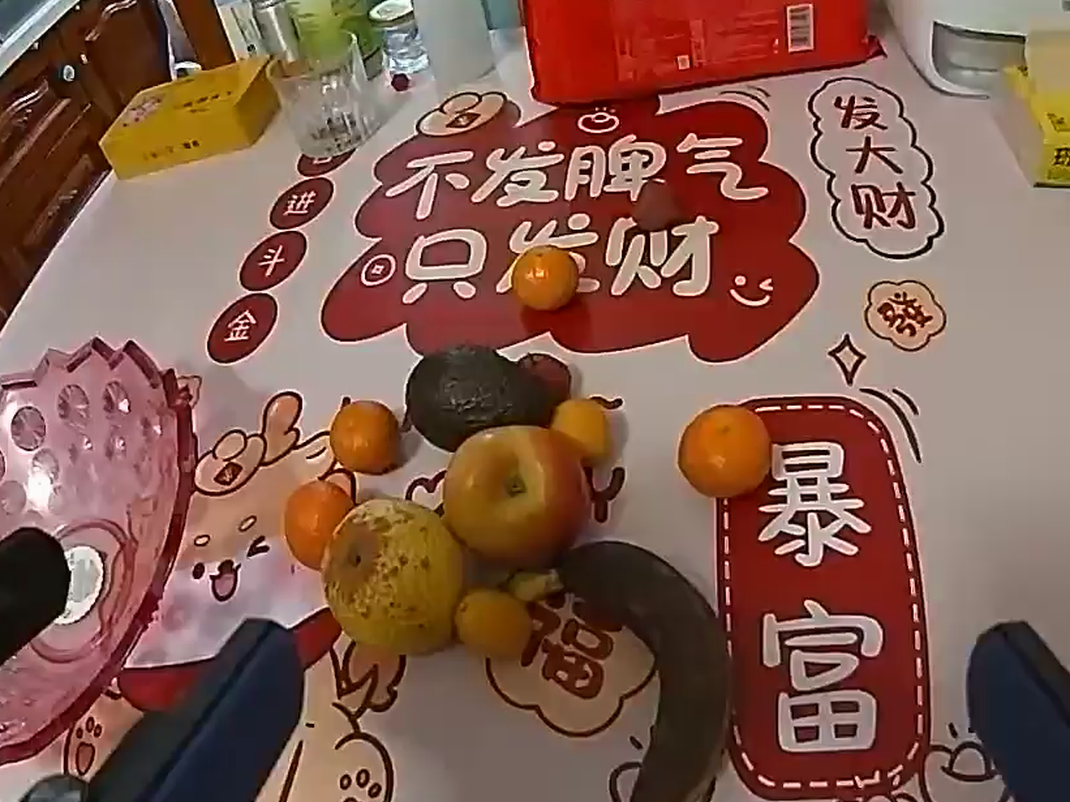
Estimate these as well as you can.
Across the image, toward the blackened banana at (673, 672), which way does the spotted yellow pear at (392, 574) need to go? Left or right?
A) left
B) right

B) right

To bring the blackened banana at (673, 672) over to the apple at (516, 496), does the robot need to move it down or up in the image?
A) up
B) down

A) up

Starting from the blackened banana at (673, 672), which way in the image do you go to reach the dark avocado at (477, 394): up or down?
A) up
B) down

A) up

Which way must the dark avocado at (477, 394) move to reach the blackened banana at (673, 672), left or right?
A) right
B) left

A) right

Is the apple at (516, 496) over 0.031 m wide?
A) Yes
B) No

A) Yes

